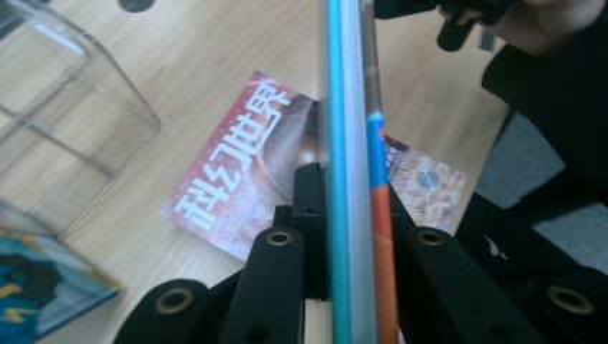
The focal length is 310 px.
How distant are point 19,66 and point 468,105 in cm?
57.5

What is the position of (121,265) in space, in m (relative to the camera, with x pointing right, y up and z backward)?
(-0.190, -0.098, -0.320)

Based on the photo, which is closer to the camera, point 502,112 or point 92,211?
point 92,211

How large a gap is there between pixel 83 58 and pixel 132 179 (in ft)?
0.431

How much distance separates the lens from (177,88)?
1.278 ft

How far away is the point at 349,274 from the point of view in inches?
2.38

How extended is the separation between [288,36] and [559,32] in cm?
30.2

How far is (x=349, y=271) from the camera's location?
61mm

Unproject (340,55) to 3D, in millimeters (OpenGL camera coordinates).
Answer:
(9, 28, -75)

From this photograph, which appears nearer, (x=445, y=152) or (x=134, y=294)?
(x=134, y=294)

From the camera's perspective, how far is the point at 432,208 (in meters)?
0.317

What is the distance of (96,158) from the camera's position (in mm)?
350

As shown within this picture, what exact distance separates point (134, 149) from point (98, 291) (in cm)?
15.4

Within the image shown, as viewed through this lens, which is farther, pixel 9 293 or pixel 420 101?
pixel 420 101

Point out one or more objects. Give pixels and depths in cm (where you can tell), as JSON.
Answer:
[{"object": "red magazine cover", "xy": [237, 158], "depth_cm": 32.0}, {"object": "blue book", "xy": [43, 287], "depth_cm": 26.1}, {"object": "clear stand", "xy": [65, 122]}]

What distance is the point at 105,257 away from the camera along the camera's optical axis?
1.053ft

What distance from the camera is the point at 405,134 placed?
0.395 meters

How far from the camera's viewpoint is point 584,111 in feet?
0.840
